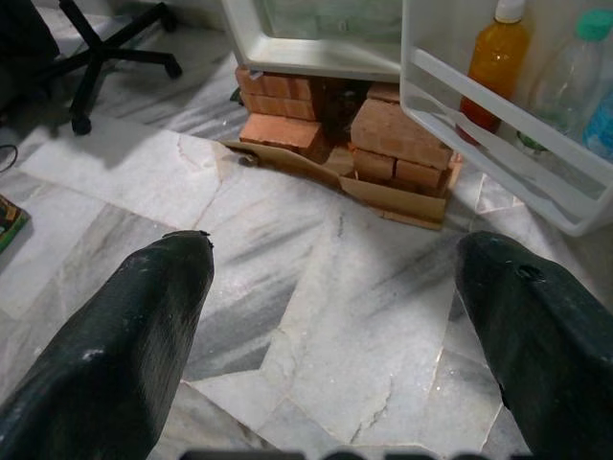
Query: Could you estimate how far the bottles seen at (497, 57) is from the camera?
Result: 48.2 cm
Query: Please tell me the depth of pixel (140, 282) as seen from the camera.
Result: 6.7 cm
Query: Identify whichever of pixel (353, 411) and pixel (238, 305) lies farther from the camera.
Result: Pixel (238, 305)
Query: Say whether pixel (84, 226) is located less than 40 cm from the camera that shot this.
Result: No
